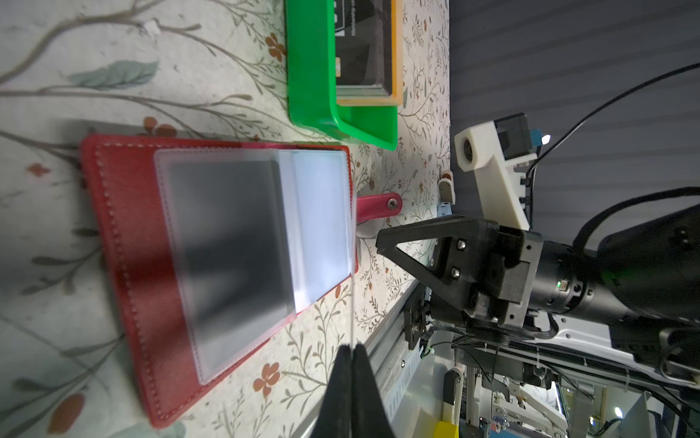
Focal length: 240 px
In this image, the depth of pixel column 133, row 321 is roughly 8.6 centimeters.
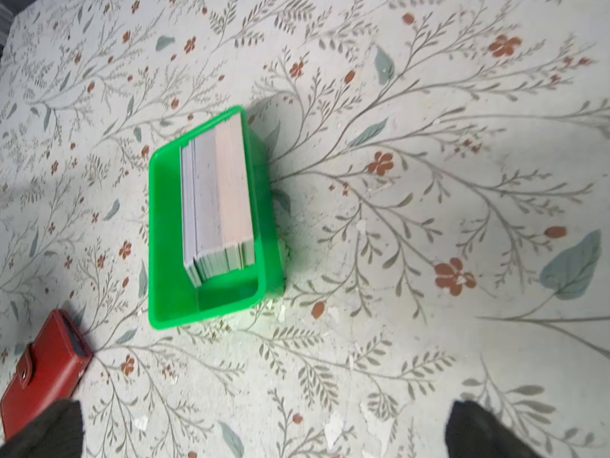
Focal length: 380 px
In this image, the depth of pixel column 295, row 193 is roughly 26.6 centimeters.
